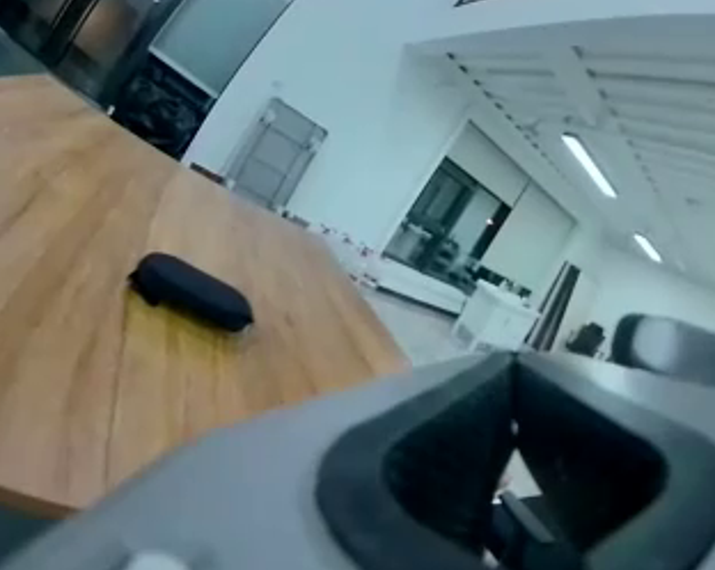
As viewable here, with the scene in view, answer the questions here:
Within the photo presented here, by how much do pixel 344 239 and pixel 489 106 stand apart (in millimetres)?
2230

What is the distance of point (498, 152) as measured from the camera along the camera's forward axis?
4073mm

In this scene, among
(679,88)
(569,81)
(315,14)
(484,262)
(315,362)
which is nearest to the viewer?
(315,362)

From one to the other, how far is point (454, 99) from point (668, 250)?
11.852 feet

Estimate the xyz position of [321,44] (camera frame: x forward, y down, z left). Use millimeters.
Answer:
(2803, -2120, 482)

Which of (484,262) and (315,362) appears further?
(484,262)

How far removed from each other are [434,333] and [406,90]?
268.6 centimetres

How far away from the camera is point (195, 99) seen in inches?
121.92

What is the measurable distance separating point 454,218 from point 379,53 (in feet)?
7.964

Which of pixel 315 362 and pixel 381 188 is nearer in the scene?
pixel 315 362

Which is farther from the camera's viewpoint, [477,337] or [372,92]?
[477,337]

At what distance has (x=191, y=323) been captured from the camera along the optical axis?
478mm

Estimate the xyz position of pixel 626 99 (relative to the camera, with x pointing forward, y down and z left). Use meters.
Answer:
(1.646, -1.248, -1.807)

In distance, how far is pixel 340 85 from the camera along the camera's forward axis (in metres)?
3.019

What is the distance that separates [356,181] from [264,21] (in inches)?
71.96

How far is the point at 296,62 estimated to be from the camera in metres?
2.852

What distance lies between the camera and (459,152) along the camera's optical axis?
3969mm

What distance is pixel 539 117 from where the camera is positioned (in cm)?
288.3

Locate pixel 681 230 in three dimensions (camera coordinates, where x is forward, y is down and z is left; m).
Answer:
(2.696, -0.405, -3.518)

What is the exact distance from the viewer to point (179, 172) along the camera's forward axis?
92.2 centimetres

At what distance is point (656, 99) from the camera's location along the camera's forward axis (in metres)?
1.413

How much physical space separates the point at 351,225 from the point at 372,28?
2.006m

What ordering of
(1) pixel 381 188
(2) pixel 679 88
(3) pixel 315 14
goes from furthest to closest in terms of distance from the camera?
(1) pixel 381 188 > (3) pixel 315 14 > (2) pixel 679 88
